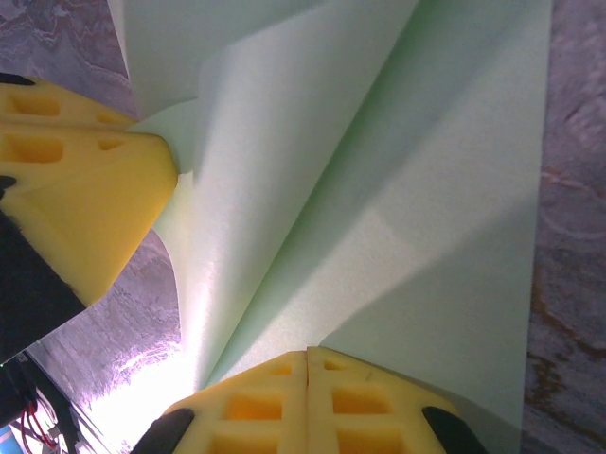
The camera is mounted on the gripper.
- gap fingertips the sheet at pixel [407, 189]: 54 mm.
